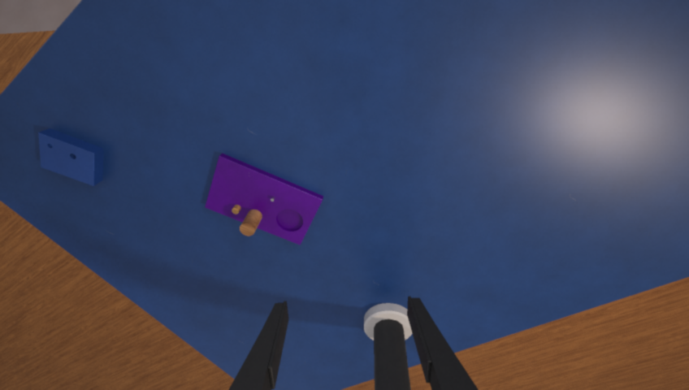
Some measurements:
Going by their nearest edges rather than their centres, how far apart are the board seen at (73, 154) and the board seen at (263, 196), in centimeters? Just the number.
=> 15.8
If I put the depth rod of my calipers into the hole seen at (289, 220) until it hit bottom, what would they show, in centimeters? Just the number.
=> 0.7
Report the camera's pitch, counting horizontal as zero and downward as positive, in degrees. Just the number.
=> 60
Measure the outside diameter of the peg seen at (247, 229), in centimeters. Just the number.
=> 2.2
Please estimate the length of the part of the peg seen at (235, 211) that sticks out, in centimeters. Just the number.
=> 0.9
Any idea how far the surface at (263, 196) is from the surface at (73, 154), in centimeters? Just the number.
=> 27.2
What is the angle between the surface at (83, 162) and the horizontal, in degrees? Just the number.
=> 0
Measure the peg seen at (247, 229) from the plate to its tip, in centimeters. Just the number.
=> 3.7
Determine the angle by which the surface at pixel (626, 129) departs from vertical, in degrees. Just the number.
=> 90
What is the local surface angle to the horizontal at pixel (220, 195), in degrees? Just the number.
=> 0
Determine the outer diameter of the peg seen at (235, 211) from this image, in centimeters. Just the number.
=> 1.1
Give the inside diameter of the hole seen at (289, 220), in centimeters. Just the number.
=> 4.1
